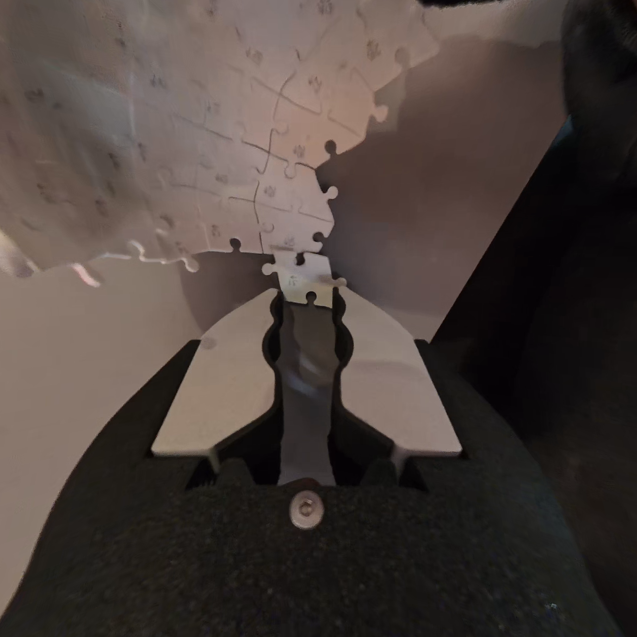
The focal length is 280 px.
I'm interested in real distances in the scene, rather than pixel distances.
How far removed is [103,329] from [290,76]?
0.465 ft

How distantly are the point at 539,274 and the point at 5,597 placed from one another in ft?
1.108

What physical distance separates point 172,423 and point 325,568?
4.5 cm

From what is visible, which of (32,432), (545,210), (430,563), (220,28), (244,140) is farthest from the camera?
(545,210)

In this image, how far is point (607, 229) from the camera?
15.9cm

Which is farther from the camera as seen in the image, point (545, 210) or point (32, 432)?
point (545, 210)

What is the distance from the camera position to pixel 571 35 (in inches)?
5.95

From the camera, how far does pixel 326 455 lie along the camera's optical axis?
16.0 centimetres

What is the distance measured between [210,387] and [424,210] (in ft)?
0.453

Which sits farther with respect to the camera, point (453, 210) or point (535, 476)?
point (453, 210)

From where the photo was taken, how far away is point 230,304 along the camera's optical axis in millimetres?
146

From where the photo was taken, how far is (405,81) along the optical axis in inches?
5.72

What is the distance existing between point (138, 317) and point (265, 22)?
13.2cm

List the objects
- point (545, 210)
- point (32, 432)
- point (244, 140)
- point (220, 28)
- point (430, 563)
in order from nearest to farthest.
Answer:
point (430, 563), point (220, 28), point (244, 140), point (32, 432), point (545, 210)

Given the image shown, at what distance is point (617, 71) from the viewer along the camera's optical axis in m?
0.138

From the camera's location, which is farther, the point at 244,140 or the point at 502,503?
the point at 244,140

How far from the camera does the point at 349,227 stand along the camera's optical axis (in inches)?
5.87

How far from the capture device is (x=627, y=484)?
0.120m

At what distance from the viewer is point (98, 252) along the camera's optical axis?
8.0cm

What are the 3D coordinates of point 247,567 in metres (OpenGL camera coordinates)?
(-0.011, -0.037, -0.043)

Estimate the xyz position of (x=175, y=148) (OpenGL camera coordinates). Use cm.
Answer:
(-5.3, 6.3, -10.2)

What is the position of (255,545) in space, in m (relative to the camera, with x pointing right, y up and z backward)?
(-0.010, -0.036, -0.045)

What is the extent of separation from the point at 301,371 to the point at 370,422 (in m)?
0.088
